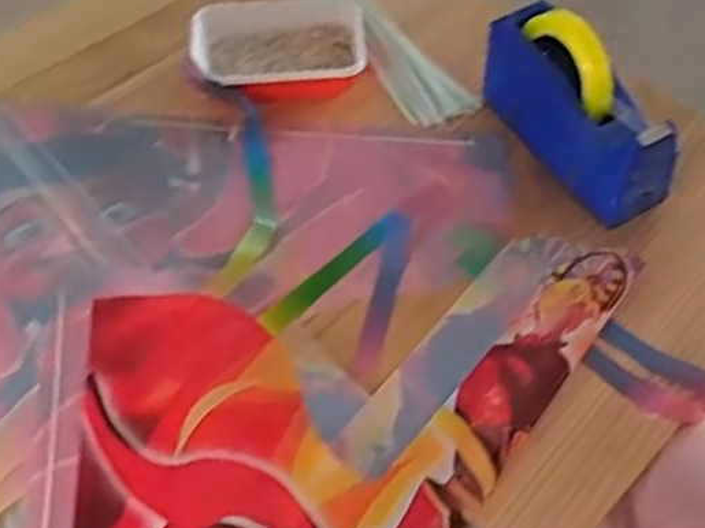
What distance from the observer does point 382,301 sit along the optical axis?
0.664m

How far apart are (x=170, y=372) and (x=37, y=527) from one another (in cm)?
13.5

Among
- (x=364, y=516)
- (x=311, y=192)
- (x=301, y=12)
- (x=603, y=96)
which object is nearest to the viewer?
(x=364, y=516)

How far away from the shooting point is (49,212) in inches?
28.93

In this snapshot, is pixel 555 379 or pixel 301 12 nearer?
pixel 555 379

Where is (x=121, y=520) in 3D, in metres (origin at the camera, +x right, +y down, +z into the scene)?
(-0.157, 0.177, 0.567)

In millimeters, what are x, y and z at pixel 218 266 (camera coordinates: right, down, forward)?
(-112, 2, 701)

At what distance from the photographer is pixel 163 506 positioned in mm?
570

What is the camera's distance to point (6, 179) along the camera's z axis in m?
0.756

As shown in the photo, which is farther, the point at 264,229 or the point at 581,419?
the point at 264,229

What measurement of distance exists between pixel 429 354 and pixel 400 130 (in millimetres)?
256

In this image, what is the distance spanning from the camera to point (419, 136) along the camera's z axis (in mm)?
783

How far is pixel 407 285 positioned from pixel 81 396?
0.864 feet

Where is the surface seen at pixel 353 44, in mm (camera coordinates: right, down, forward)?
(3, -228, 846)

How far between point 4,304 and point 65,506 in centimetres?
18.3

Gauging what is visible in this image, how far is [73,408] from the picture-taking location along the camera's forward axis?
61.6cm

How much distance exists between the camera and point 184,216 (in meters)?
0.748

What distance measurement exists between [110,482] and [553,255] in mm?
394

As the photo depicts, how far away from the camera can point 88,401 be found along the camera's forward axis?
61.6cm

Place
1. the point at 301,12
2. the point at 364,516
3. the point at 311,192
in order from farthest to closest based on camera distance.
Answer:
the point at 301,12 → the point at 311,192 → the point at 364,516

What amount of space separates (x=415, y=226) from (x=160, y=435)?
270 millimetres

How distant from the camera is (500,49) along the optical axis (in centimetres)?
73.5
